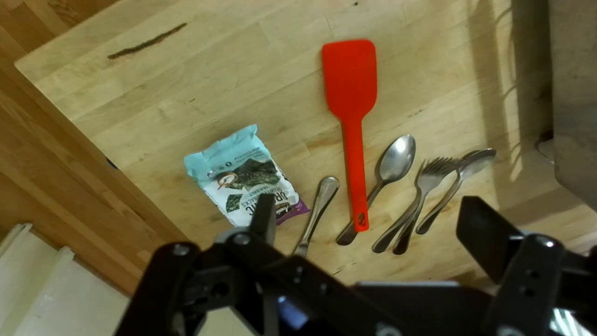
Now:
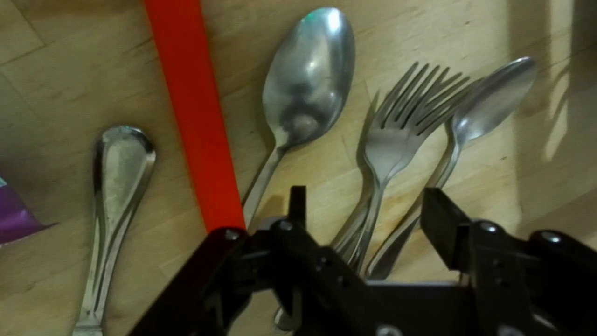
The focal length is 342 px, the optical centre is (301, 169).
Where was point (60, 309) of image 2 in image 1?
[294, 237]
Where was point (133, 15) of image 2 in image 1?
[340, 144]
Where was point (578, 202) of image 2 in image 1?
[534, 200]
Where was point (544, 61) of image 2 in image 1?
[505, 142]
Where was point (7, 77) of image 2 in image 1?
[300, 164]
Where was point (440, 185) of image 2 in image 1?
[453, 194]
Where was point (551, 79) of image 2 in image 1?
[510, 148]
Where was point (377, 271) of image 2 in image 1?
[421, 229]
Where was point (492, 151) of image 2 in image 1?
[480, 178]
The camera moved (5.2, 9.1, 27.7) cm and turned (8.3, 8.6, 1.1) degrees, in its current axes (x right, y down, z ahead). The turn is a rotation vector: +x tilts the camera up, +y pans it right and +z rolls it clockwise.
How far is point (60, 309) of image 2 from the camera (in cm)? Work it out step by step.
Match in image 1: (294, 237)
Lens distortion: small
Corrected for the turn = (294, 237) rotated by (-8.3, -8.6, -1.1) degrees = (243, 293)
Disparity in x = 243 − 60 = 183 px
Pixels from centre = 243 − 301 = -58 px
Depth = (focal length × move right − pixels from centre × move ahead) / disparity = (342 × 5.2 − (-58) × 27.7) / 183 = (1778.4 − (-1606.6)) / 183 = 3385 / 183 = 18.5 cm
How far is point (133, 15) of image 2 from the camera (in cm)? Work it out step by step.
Match in image 1: (340, 144)
Lens distortion: small
Corrected for the turn = (340, 144) rotated by (-8.3, -8.6, -1.1) degrees = (288, 193)
Disparity in y = 193 − 15 = 178 px
Pixels from centre = 193 − 169 = 24 px
Depth = (focal length × move down − pixels from centre × move ahead) / disparity = (342 × 9.1 − 24 × 27.7) / 178 = (3112.2 − 664.8) / 178 = 2447.4 / 178 = 13.7 cm
